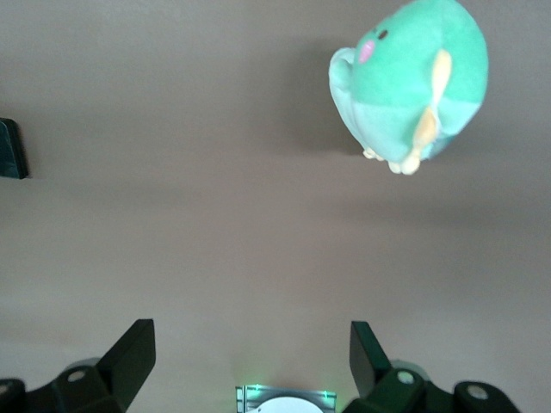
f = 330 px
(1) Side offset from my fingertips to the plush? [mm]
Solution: 107 mm right
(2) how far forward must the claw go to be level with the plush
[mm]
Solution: approx. 92 mm
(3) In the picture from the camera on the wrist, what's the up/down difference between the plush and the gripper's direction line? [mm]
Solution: 136 mm up
